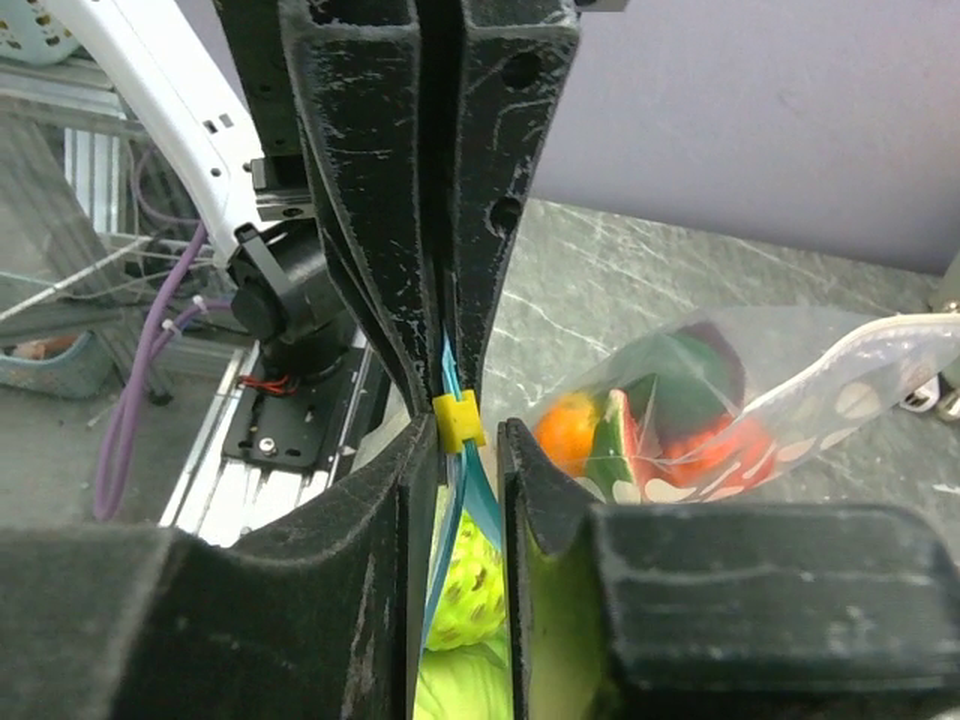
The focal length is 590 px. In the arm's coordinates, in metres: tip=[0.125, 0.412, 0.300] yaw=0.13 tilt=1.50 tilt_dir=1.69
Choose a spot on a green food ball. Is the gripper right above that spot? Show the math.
Green food ball: at (471, 611)
Spot straight below the gripper: (479, 422)
Error right in the image ≈ 0.012 m
Error up in the image ≈ -0.021 m
Image right, in the arm's axes = (cos(yaw), sin(yaw)) = (cos(0.13), sin(0.13)) = (0.992, 0.130)
Image up, in the arm's axes = (-sin(yaw), cos(yaw)) = (-0.130, 0.992)
Move = error right * image right + error up * image up = 0.012 * (0.992, 0.130) + (-0.021) * (-0.130, 0.992) = (0.015, -0.019) m
Target = tip + move = (0.125, 0.412) + (0.015, -0.019) = (0.140, 0.393) m
Distance to move = sqrt(0.015^2 + (-0.019)^2) = 0.024 m
Lined up (within 0.02 m)? 0.024 >= 0.02, so no
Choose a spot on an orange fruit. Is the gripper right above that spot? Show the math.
Orange fruit: at (564, 428)
Spot straight below the gripper: (479, 422)
Error right in the image ≈ 0.085 m
Error up in the image ≈ 0.120 m
Image right, in the arm's axes = (cos(yaw), sin(yaw)) = (cos(0.13), sin(0.13)) = (0.992, 0.130)
Image up, in the arm's axes = (-sin(yaw), cos(yaw)) = (-0.130, 0.992)
Move = error right * image right + error up * image up = 0.085 * (0.992, 0.130) + 0.120 * (-0.130, 0.992) = (0.069, 0.130) m
Target = tip + move = (0.125, 0.412) + (0.069, 0.130) = (0.194, 0.542) m
Distance to move = sqrt(0.069^2 + 0.130^2) = 0.147 m
Lined up (within 0.02 m)? 0.147 >= 0.02, so no
